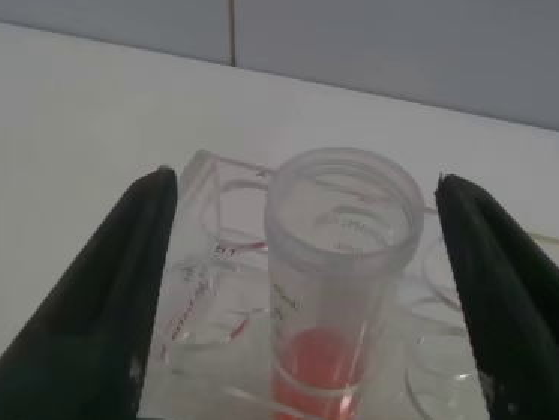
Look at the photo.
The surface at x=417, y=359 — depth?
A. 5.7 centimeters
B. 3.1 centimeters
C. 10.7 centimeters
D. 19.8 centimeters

D

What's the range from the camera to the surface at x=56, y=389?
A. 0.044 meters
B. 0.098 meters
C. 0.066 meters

C

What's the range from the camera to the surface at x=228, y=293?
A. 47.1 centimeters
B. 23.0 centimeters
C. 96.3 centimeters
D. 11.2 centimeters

B

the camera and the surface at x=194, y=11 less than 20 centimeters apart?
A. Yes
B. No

B

